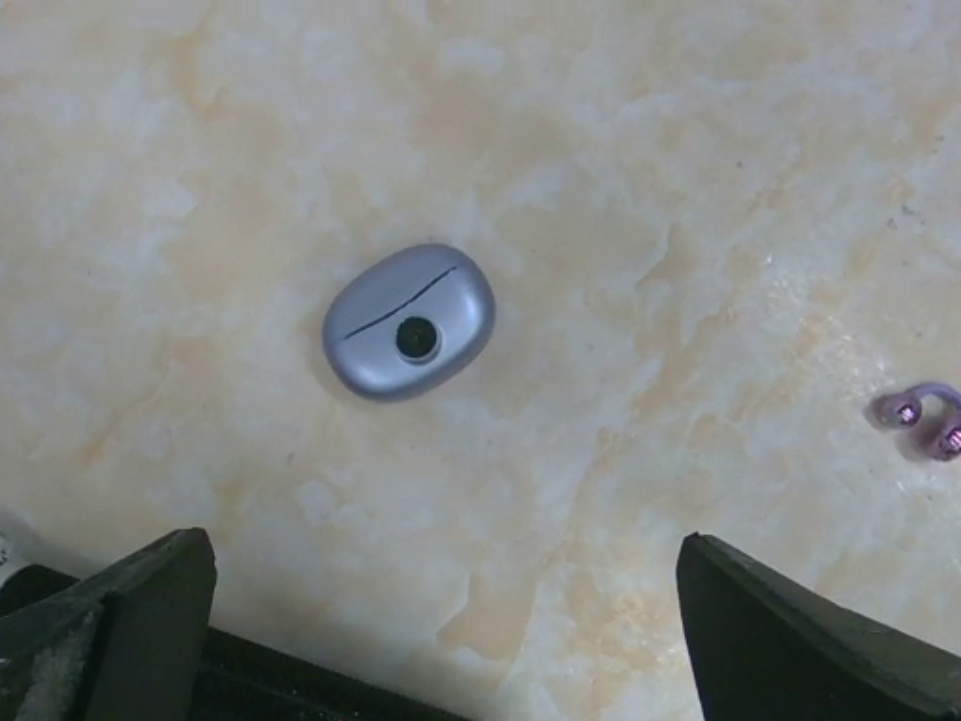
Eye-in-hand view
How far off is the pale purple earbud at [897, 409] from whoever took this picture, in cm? Around 28.2 cm
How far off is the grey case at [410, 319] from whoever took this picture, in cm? Around 28.0 cm
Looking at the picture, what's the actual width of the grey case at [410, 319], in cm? Around 6.2 cm
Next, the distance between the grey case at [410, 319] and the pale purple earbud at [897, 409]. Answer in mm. Around 173 mm
